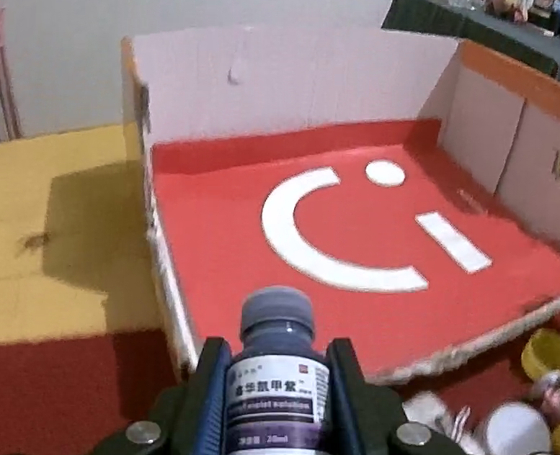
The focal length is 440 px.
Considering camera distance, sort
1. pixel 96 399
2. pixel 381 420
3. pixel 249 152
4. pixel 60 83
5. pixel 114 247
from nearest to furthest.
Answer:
pixel 381 420 < pixel 96 399 < pixel 114 247 < pixel 249 152 < pixel 60 83

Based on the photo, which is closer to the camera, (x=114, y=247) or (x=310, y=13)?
(x=114, y=247)

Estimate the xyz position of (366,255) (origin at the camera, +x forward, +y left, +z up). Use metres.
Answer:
(0.277, -0.055, -0.018)

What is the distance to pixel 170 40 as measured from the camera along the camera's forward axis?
0.271 m

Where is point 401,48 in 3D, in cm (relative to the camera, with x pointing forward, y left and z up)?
(33.9, -10.1, 15.0)

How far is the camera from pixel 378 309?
238 millimetres

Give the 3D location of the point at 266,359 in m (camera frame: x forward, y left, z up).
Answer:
(0.101, 0.003, -0.031)

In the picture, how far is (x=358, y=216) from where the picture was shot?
31.1 centimetres

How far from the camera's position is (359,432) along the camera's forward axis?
0.078m

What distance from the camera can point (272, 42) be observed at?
0.995 feet

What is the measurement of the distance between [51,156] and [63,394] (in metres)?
0.250

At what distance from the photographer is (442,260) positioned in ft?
0.913

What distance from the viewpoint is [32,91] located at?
1.099m

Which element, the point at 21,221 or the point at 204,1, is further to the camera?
the point at 204,1

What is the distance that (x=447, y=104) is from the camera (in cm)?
38.2

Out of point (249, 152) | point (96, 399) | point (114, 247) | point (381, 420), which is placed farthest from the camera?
point (249, 152)

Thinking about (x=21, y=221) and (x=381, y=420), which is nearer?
(x=381, y=420)

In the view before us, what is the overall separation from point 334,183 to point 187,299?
0.158m

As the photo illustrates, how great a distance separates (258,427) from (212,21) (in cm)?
126.9

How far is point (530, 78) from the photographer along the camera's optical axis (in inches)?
11.26

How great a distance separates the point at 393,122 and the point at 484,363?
0.758 ft

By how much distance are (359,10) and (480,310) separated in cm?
128.6

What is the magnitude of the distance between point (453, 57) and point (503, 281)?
210 millimetres
